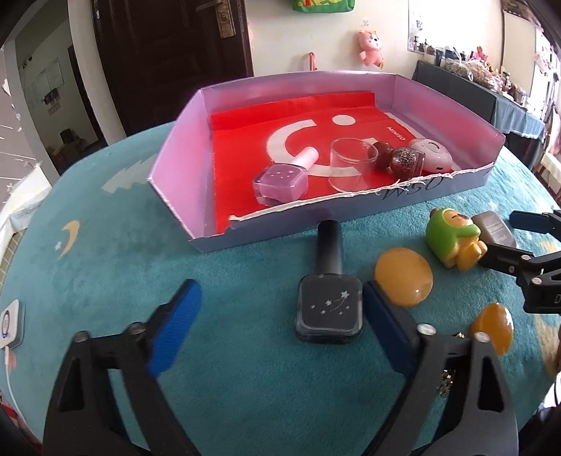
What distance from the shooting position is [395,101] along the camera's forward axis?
29.3cm

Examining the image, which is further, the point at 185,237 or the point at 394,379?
the point at 185,237

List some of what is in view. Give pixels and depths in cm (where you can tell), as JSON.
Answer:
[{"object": "dark brown panelled wooden door", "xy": [167, 54], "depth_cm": 64.5}, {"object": "dark cloth", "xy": [461, 90]}, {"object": "small pink plush toy", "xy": [372, 47], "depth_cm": 83.2}]

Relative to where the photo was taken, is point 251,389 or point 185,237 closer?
point 251,389

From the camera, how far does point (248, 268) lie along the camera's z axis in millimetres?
142

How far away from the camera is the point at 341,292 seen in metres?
0.10

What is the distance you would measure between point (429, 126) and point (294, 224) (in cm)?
27.4

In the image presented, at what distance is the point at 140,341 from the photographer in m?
0.06

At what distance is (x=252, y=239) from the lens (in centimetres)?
14.7

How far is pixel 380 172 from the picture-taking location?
0.631 feet

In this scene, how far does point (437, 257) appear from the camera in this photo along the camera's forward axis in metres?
0.13

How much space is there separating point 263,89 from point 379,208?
0.738 ft

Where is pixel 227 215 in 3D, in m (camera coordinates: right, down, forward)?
(-0.041, -0.009, 0.169)

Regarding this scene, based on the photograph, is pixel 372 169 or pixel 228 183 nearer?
pixel 372 169

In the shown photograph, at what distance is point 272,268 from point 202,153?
0.14m

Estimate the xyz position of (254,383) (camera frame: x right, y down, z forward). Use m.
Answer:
(-0.014, 0.082, 0.094)

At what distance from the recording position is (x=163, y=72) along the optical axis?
719mm

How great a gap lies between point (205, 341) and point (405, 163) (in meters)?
0.21
